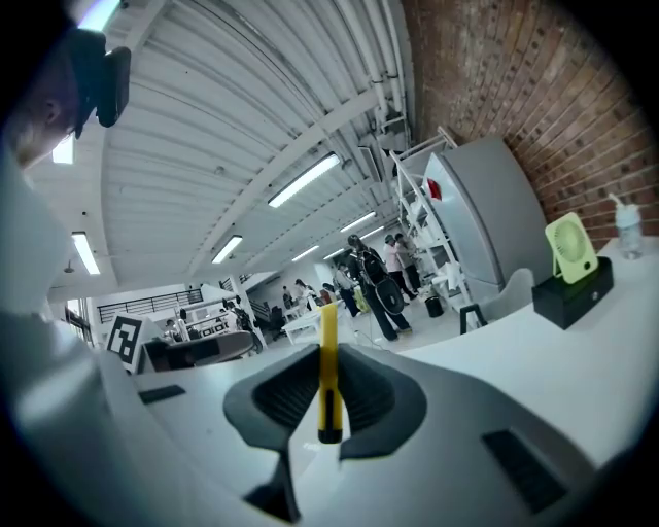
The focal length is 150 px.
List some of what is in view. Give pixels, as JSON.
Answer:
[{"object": "small clear bottle", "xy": [627, 229]}]

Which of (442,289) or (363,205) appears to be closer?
(442,289)

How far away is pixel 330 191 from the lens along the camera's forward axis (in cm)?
321.4

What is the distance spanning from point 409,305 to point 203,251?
452.6cm

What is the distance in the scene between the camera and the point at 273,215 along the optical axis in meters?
3.136

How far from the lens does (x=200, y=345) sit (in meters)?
0.130

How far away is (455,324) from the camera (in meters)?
1.507

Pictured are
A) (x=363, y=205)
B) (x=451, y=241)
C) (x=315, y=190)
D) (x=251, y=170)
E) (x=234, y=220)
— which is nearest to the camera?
(x=451, y=241)

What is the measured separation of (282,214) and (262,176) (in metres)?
1.368

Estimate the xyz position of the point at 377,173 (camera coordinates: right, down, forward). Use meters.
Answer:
(0.864, -1.694, 2.529)

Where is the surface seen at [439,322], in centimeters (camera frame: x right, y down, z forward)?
(146.3, 76.1, 176.8)

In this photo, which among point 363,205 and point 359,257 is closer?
point 359,257

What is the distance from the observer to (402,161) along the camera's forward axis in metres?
1.237

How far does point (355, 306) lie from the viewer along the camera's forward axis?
3.964 meters

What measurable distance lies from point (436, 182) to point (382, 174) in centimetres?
224.8

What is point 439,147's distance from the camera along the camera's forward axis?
1.140 m

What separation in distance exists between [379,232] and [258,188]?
3533 mm

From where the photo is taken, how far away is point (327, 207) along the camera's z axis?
145.94 inches
